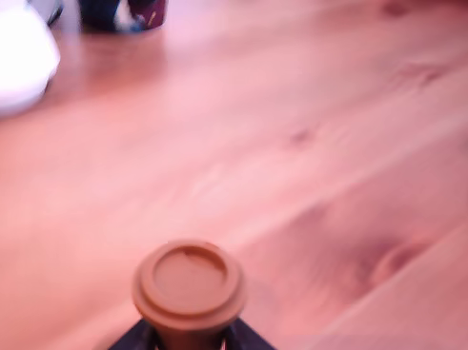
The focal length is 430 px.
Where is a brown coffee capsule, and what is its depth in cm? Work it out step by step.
Pixel: (190, 294)
Edge pixels: (135, 273), (229, 324)
Span in pixels = sqrt((229 - 135)^2 + (324 - 273)^2) = 107 px
True span: about 2.9 cm
Distance from the camera = focal length * true span / span in pixels = 430 * 2.9 / 107 = 11.7 cm
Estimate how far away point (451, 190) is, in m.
0.213
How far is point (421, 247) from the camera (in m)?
0.184
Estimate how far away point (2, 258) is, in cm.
16.9
